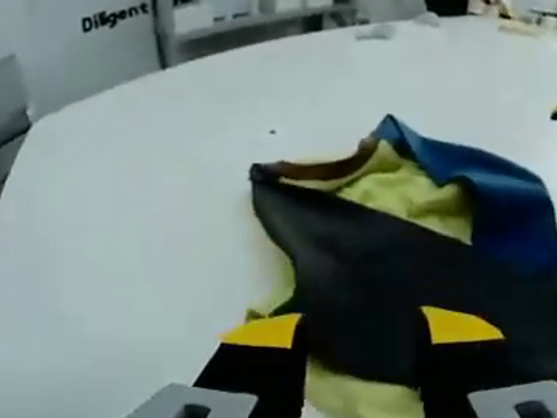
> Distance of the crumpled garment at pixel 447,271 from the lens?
211 millimeters
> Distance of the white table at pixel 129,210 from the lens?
360 millimeters
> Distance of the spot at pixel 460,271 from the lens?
208 millimeters
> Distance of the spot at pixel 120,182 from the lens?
412 millimeters
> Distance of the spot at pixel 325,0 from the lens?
2148 millimeters
